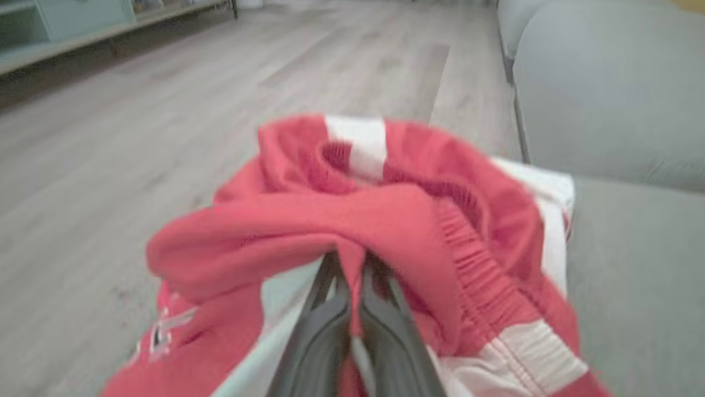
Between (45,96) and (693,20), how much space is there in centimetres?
220.2

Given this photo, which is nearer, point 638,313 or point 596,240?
point 638,313

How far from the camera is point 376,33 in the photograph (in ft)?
7.707

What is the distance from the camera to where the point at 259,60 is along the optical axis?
74.56 inches

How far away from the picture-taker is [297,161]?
18.1 cm

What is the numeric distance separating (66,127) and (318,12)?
2134 millimetres

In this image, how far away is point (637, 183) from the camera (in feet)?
1.449

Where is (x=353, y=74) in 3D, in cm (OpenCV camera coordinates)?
(0.4, -55.3, 170.4)

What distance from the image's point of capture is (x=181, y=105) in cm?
142.9

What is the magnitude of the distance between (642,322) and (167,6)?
2598 mm

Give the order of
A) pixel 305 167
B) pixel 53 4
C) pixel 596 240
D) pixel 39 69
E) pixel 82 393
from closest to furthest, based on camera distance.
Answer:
pixel 305 167, pixel 596 240, pixel 82 393, pixel 53 4, pixel 39 69

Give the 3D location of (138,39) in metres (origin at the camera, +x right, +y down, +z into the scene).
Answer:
(-1.275, -0.946, 2.252)

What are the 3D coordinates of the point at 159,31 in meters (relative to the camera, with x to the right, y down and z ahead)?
(-1.229, -1.065, 2.419)

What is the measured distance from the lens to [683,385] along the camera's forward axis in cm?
14.8

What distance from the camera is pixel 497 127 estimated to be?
127.7cm

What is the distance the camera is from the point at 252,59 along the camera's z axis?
1.894 metres

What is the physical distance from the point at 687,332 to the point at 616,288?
1.43 inches

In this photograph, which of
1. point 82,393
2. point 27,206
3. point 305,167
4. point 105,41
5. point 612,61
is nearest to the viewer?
point 305,167

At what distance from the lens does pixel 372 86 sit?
62.04 inches

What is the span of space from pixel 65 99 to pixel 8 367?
1280mm

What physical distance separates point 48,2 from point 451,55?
1.780 metres

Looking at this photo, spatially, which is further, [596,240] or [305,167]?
[596,240]

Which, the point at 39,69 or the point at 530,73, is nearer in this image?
the point at 530,73
